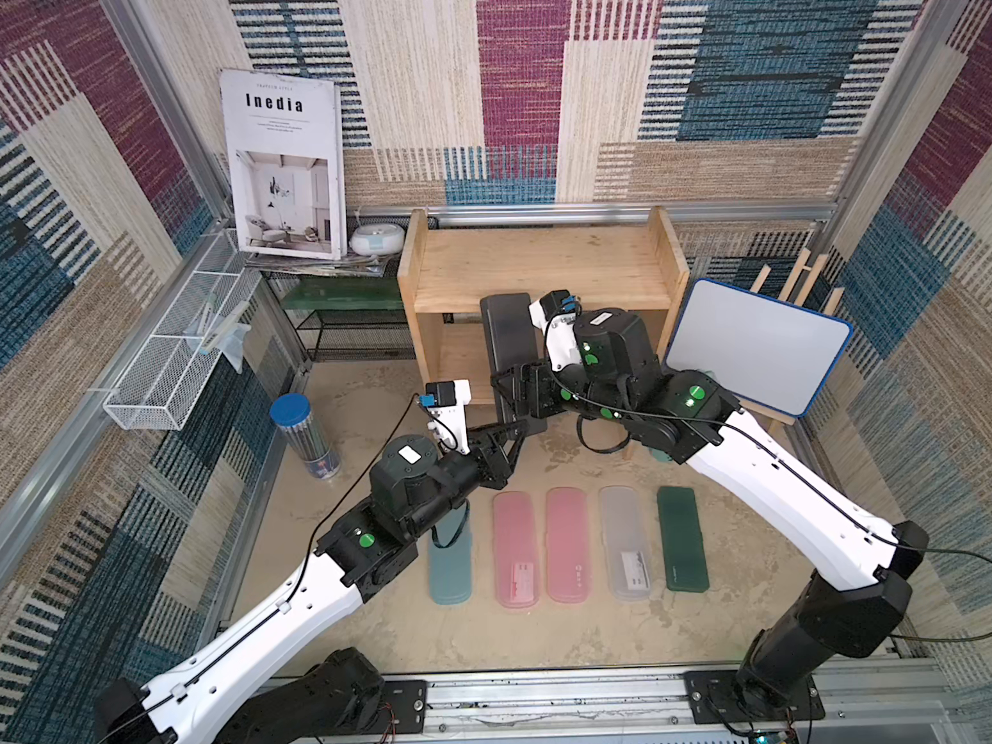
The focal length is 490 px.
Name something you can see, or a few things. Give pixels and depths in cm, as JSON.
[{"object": "dark green pencil case", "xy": [683, 538], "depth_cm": 91.7}, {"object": "translucent white pencil case", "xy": [627, 550], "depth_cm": 89.6}, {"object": "Inedia magazine", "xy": [287, 130], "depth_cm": 77.2}, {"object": "white wire basket", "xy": [162, 385], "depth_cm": 72.0}, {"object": "white round device", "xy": [375, 239], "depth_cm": 87.6}, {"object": "green tray on rack", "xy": [309, 293], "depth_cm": 101.0}]
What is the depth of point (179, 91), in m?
0.79
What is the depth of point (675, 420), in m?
0.45
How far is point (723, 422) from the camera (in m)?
0.46
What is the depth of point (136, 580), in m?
0.73
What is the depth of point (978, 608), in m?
0.71
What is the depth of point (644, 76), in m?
0.79
